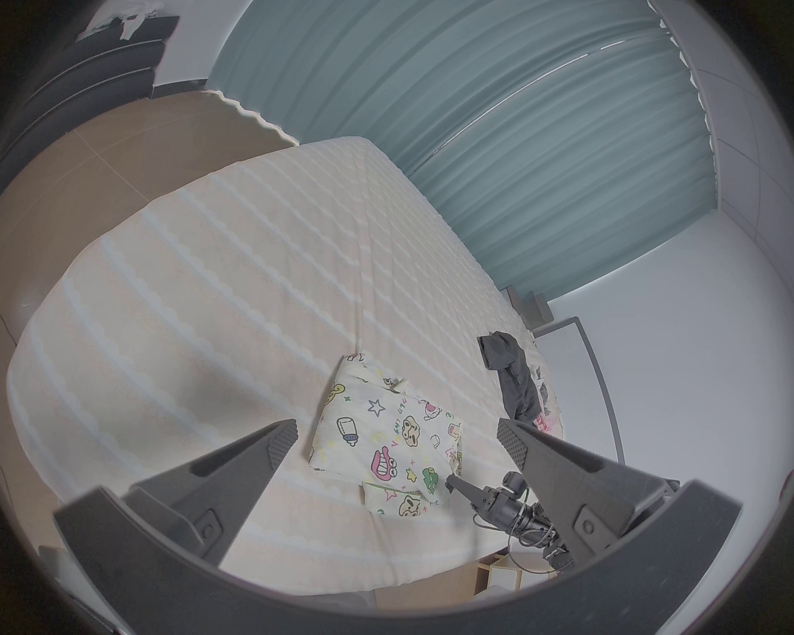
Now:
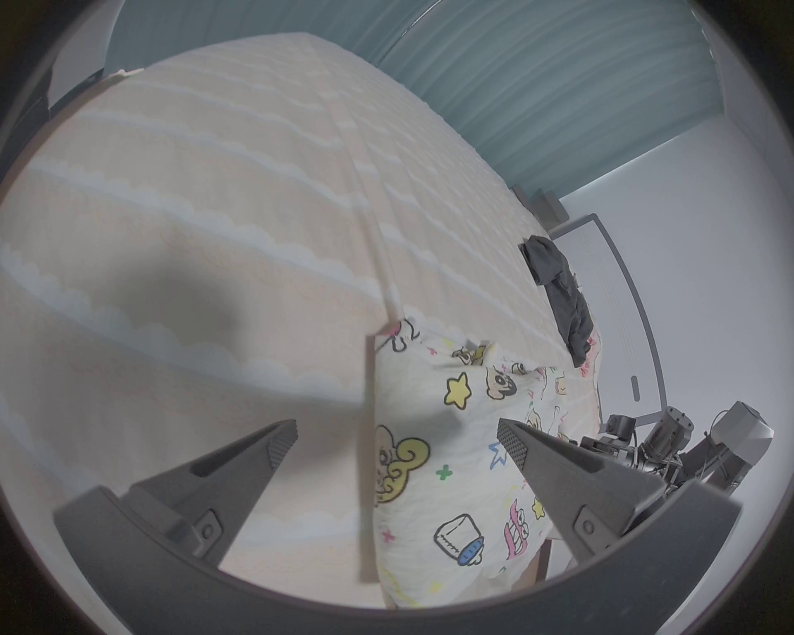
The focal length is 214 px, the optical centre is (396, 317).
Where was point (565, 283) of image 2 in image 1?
[516, 372]
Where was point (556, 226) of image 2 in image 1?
[541, 326]
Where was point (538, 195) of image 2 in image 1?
[529, 296]
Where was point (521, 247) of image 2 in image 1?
[479, 339]
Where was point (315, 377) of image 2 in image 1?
[319, 360]
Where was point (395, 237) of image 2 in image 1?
[370, 318]
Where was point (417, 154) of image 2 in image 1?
[407, 267]
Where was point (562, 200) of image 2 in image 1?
[550, 303]
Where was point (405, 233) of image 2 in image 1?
[377, 317]
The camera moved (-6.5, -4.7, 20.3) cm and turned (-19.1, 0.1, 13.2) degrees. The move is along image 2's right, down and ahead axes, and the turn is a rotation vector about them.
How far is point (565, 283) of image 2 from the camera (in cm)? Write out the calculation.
Same point in image 1: (516, 372)
Lens distortion: too large to triangulate
Depth by eye ≈ 59.0 cm
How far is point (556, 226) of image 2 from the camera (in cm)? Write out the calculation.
Same point in image 1: (541, 326)
Lens distortion: too large to triangulate
Depth by eye ≈ 142.2 cm
